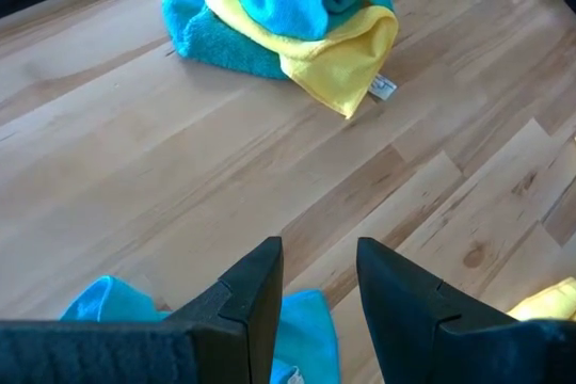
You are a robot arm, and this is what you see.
What distance along the pointing axis separates the jaws from the yellow towel at (334, 64)?
A. 28.0 cm B. 13.9 cm C. 114.3 cm D. 56.6 cm
Answer: A. 28.0 cm
How far off is the teal microfiber towel at (210, 43) from the hand's fingertips?
A. 29.4 cm B. 10.9 cm C. 17.9 cm D. 6.6 cm
Answer: A. 29.4 cm
Which is closer to the gripper's jaws: the blue towel at (111, 302), or the small yellow cloth at (563, 303)?
A. the blue towel B. the small yellow cloth
Answer: A. the blue towel
Where's the yellow towel at (334, 64) relative to the claw, left or right?
A. left B. right
Answer: B. right
